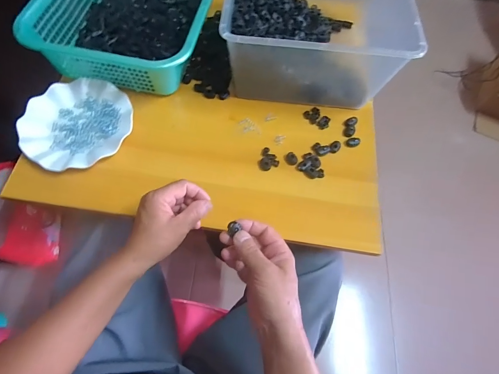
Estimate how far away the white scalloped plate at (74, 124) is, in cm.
51.6
